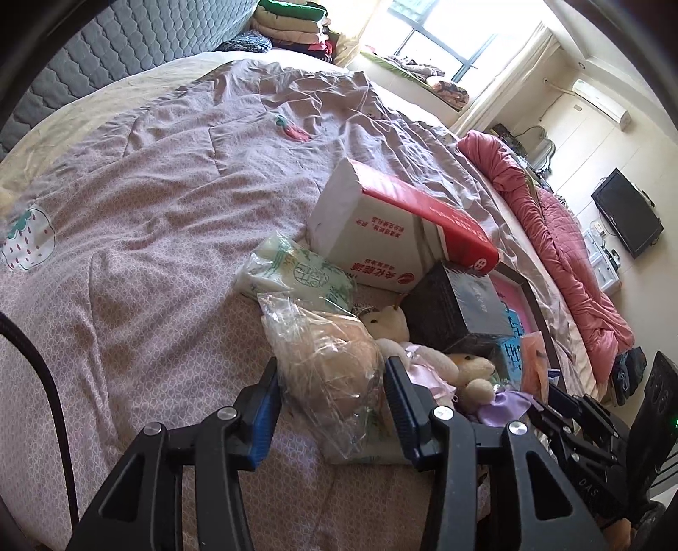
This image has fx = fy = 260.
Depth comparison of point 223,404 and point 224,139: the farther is point 224,139.
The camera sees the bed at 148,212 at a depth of 160 mm.
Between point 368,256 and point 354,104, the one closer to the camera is point 368,256.
